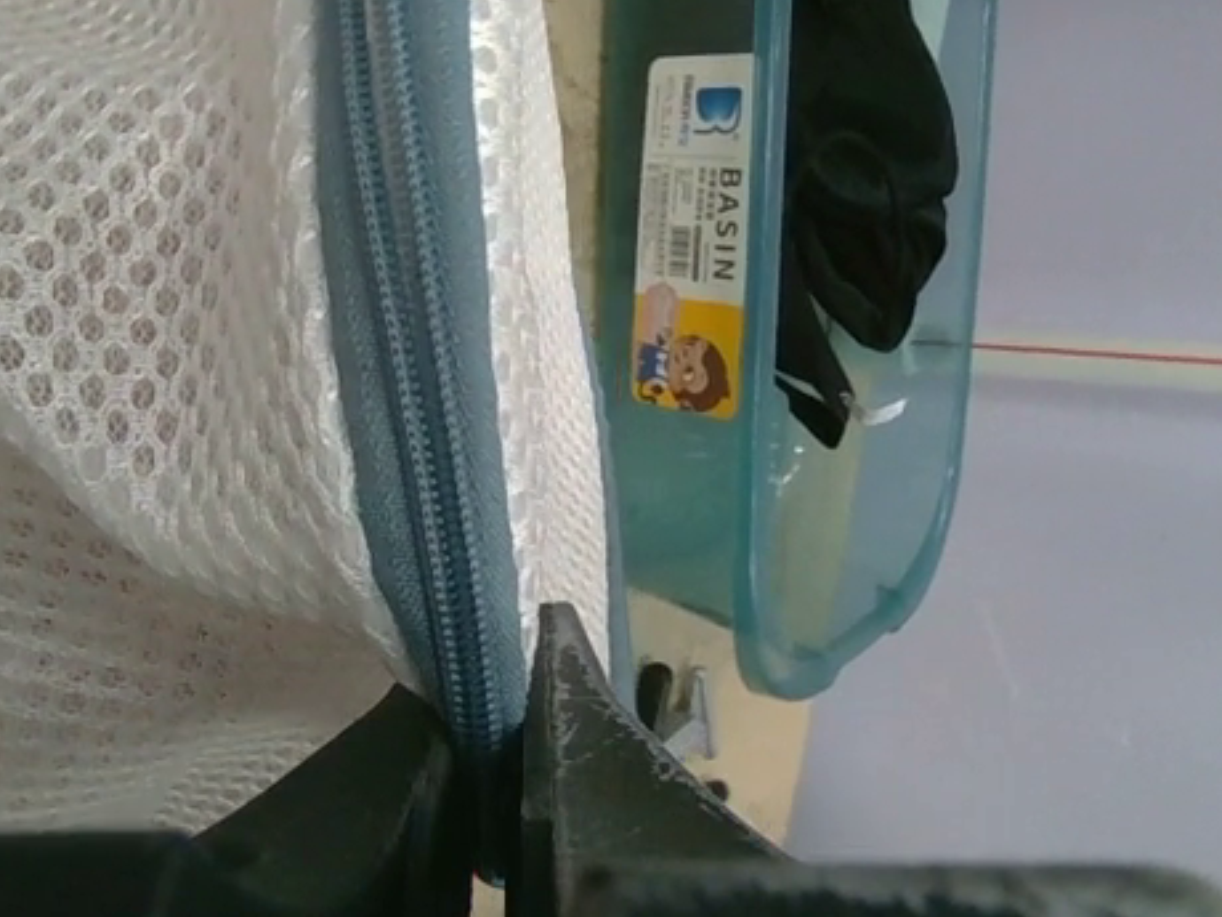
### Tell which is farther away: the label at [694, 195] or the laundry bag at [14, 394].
The label

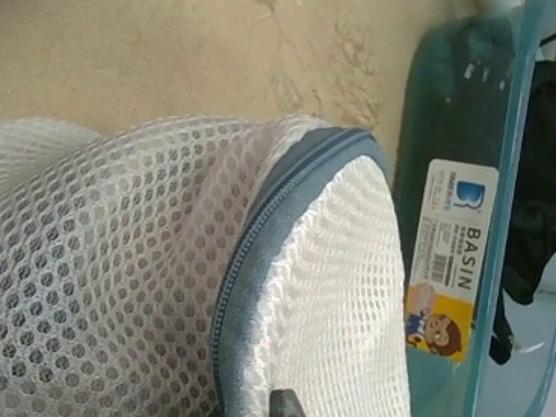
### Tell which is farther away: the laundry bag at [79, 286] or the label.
The label

